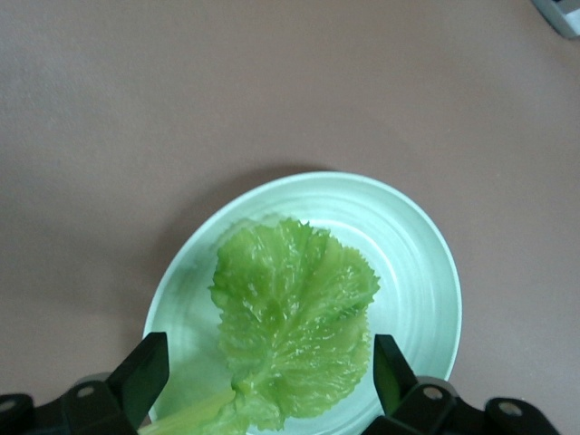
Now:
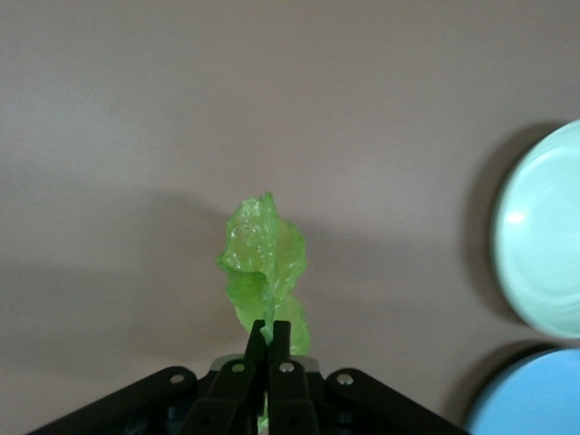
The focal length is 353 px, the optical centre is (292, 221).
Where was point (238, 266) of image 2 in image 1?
moved
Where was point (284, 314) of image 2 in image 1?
moved
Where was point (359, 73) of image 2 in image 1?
out of view
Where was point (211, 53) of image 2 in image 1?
out of view
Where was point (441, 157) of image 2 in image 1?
[120, 157]
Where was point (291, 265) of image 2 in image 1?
moved
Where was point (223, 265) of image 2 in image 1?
moved
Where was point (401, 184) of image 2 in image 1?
[23, 177]
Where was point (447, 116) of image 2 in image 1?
[149, 96]
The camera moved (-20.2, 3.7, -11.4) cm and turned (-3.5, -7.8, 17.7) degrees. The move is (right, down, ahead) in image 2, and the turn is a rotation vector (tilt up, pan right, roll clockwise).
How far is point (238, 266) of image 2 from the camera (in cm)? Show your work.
Match in image 1: it moved, so can't triangulate
Depth by eye: about 16.7 cm
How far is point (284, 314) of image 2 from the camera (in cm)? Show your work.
Match in image 1: it moved, so can't triangulate
Depth by eye: about 17.6 cm
